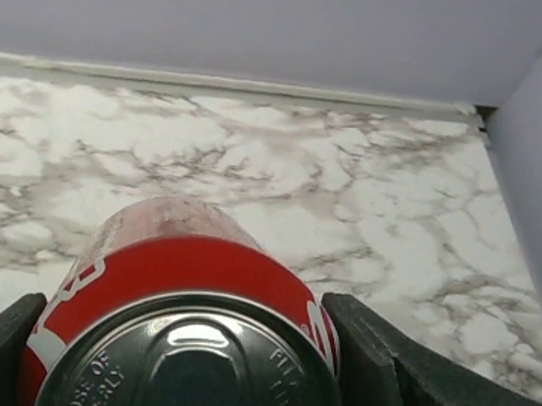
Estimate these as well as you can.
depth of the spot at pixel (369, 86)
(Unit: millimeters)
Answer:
722 millimeters
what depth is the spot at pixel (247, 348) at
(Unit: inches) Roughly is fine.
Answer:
4 inches
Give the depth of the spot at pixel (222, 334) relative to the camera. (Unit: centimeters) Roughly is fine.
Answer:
10 centimeters
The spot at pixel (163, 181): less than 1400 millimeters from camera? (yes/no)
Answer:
yes
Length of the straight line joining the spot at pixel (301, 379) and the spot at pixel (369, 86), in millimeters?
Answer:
652 millimeters
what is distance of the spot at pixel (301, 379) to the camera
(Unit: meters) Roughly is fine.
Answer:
0.10 meters
